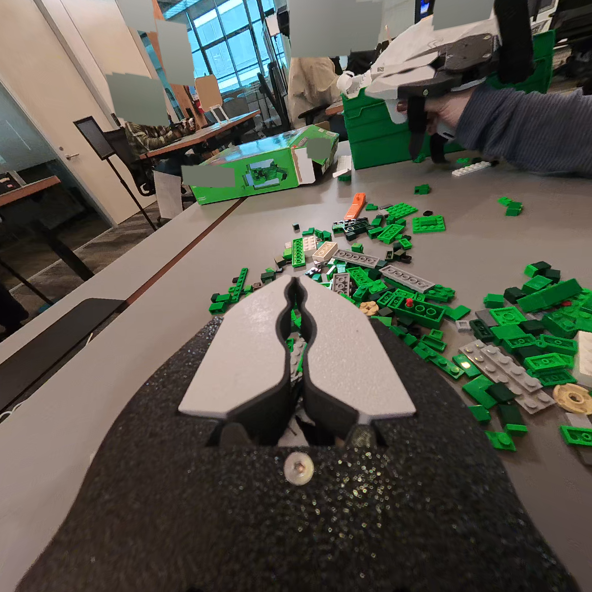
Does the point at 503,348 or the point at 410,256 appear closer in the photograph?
the point at 503,348

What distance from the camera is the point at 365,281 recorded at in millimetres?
240

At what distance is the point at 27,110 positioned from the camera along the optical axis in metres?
2.64

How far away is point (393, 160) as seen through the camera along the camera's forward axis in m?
0.48

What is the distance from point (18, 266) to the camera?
307.3cm

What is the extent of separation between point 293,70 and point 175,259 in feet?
6.77

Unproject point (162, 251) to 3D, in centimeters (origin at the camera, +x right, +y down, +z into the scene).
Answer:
(-24.4, -8.1, 45.3)

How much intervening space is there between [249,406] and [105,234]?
435.6cm

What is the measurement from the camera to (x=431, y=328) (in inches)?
7.43

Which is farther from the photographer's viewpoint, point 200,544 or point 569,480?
point 569,480

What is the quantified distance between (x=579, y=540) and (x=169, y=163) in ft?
10.05

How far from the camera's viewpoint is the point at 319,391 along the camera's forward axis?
6.9 centimetres

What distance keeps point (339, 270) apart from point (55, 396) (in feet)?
1.00

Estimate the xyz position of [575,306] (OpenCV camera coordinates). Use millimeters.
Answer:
(189, 7, 168)

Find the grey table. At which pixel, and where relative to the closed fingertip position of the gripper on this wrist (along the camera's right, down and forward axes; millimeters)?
(92, 395), offset (-187, 100, 85)

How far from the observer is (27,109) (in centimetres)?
266.4

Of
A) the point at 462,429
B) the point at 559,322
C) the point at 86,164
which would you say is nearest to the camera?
the point at 462,429

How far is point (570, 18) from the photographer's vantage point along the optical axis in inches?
107.02
